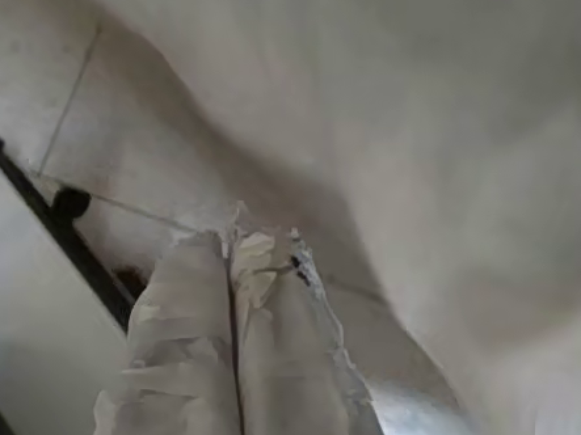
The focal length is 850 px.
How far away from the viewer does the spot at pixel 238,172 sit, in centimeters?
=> Looks like 77.6 cm.
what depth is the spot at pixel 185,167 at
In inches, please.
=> Depth: 29.9 in.
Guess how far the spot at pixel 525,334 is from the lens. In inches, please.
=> 11.0 in.
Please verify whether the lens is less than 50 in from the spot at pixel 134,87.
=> yes
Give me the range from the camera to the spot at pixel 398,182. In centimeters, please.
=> The spot at pixel 398,182 sits about 28.1 cm away.
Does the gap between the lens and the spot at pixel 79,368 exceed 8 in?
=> yes
